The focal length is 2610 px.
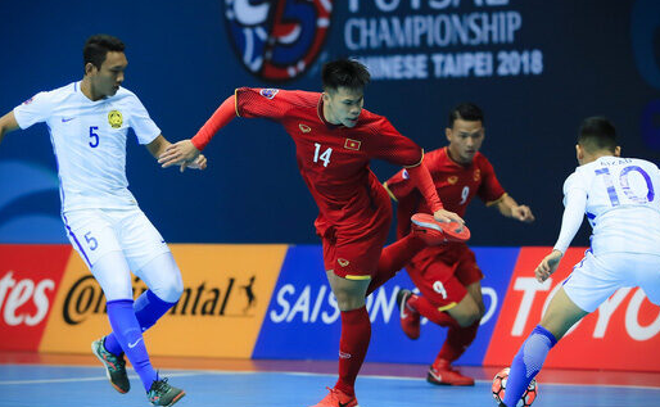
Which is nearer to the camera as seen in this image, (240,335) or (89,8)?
(240,335)

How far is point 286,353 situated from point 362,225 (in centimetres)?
886

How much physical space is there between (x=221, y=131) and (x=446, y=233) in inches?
682

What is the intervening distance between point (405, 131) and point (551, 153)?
217 centimetres

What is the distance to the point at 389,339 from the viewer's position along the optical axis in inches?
966

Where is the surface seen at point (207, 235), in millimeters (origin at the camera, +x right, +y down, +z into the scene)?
(-1583, 414, 33753)

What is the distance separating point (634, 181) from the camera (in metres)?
14.6

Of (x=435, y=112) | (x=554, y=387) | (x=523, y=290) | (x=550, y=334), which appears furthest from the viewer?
(x=435, y=112)

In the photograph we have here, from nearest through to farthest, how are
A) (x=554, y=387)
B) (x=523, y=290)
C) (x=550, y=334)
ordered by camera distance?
(x=550, y=334) → (x=554, y=387) → (x=523, y=290)

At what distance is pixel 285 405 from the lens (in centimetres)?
1725

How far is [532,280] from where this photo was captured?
23.6 m

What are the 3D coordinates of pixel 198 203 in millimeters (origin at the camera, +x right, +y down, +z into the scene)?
(-1703, 0, 33846)

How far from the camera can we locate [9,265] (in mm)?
27975

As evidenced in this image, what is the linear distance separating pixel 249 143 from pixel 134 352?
56.1 ft

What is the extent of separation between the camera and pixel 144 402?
17583 mm

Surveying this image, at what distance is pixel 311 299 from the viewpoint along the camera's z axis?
25.3 metres

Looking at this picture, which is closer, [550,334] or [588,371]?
[550,334]

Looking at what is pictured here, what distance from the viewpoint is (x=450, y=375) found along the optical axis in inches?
799

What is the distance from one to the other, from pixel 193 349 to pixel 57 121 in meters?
9.44

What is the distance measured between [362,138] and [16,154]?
20.3m

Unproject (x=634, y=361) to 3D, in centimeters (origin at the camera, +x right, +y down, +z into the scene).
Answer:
(262, 136, 2248)

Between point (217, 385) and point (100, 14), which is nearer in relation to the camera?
point (217, 385)

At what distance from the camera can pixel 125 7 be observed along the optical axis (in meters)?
34.3
